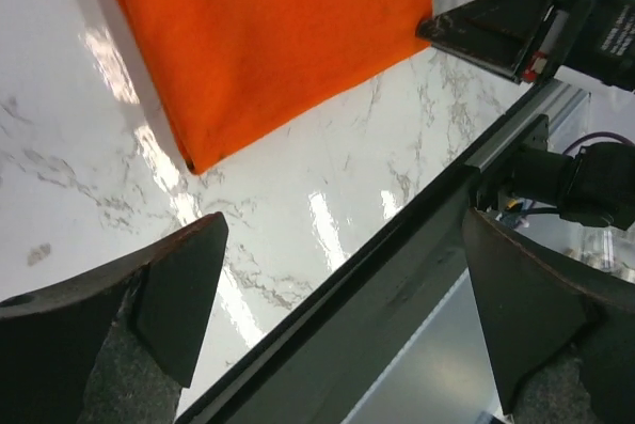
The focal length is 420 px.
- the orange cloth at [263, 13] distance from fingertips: 12.6 cm
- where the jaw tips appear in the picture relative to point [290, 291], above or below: above
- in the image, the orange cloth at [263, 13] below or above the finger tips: above
